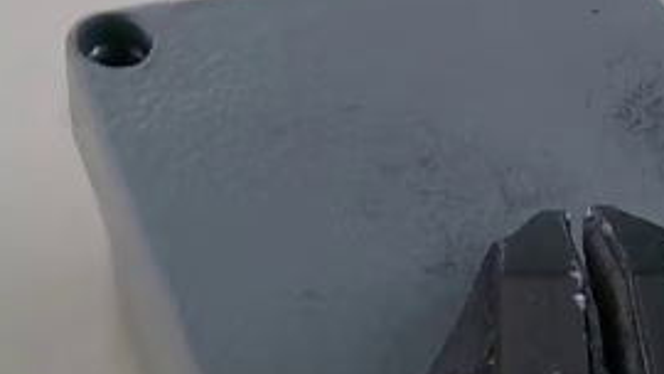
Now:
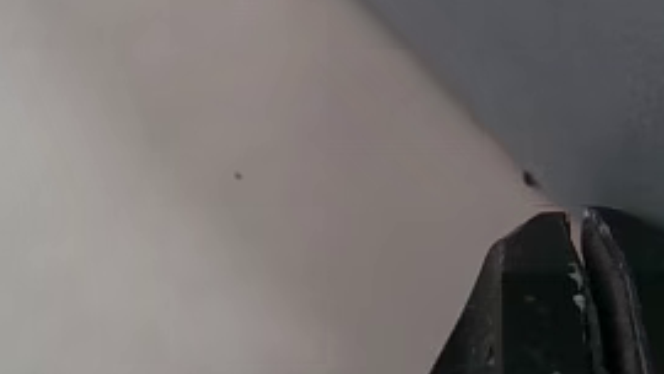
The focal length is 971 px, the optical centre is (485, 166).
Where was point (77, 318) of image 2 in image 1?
out of view
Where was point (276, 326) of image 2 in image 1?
out of view
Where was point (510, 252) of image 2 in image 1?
on the gripper
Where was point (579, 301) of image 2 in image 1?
on the gripper
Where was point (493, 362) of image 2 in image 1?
on the gripper
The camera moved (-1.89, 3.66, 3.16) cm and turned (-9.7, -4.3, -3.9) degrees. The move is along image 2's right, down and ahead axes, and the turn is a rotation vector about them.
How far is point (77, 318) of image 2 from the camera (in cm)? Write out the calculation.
In image 1: out of view, so can't triangulate
Depth by eye: about 9.7 cm
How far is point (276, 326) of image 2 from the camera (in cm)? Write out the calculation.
In image 1: out of view, so can't triangulate
Depth by eye: about 10.1 cm
